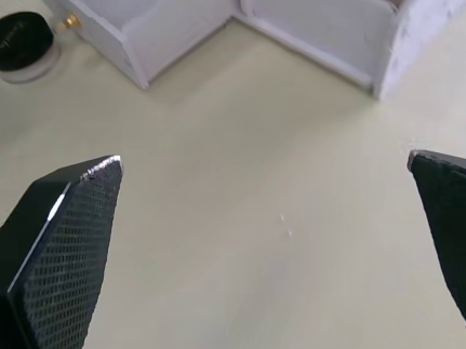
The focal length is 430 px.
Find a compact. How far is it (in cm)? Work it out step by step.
Position in the image: (17, 45)
Endpoints: (4, 17), (35, 79)
Size in the image = √((35 − 4)² + (79 − 17)²) = 69 px
Real size ≈ 5.4 cm
Distance from the camera = focal length × real size ÷ size in the image = 430 × 5.4 ÷ 69 = 33.7 cm
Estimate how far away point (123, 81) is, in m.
0.31
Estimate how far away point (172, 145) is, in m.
0.27
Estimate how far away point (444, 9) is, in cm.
27.2
